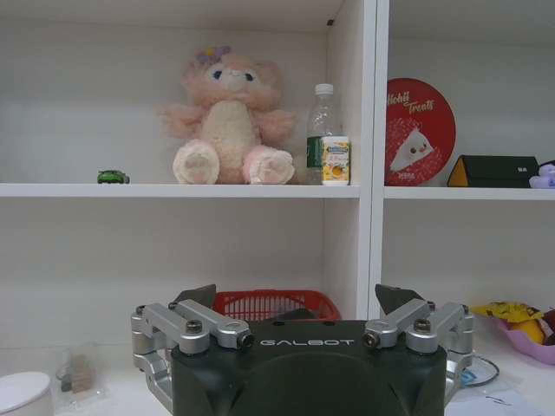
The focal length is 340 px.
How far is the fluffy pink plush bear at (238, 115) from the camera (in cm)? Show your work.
Actual span ~ 23.6 cm
Opposite edges: (161, 115), (293, 115)
Span in the image = 293 - 161 = 132 px
Depth = focal length * actual span / span in the image = 340 * 23.6 / 132 = 60.8 cm
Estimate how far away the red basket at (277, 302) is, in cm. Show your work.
Actual span ~ 5.3 cm
Opposite edges: (277, 290), (277, 314)
Span in the image = 314 - 290 = 24 px
Depth = focal length * actual span / span in the image = 340 * 5.3 / 24 = 75.1 cm
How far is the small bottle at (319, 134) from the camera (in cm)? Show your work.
Actual span ~ 4.7 cm
Opposite edges: (307, 134), (334, 134)
Span in the image = 334 - 307 = 27 px
Depth = focal length * actual span / span in the image = 340 * 4.7 / 27 = 59.2 cm
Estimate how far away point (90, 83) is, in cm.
68.7
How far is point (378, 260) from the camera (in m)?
0.53
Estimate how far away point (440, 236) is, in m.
0.79
